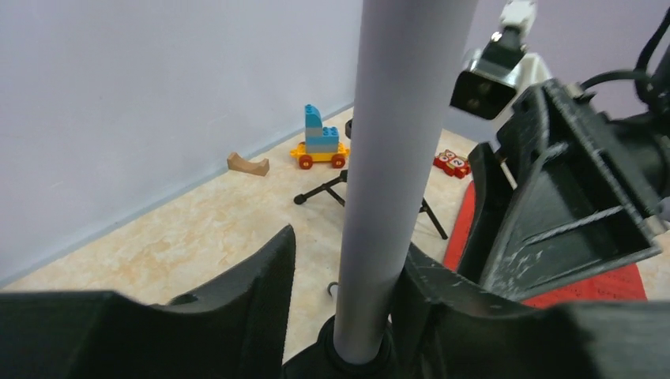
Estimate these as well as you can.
the surface at (578, 227) to the surface at (605, 219) dist = 0.5 inches.
the surface at (174, 334) camera range = 1.8 inches.
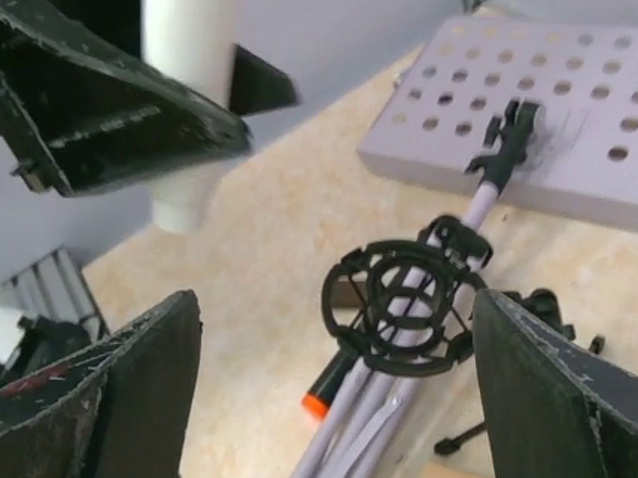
the surface at (355, 239) to the surface at (528, 256) dist = 7.6 inches.
the surface at (528, 256) camera range = 25.3 inches.
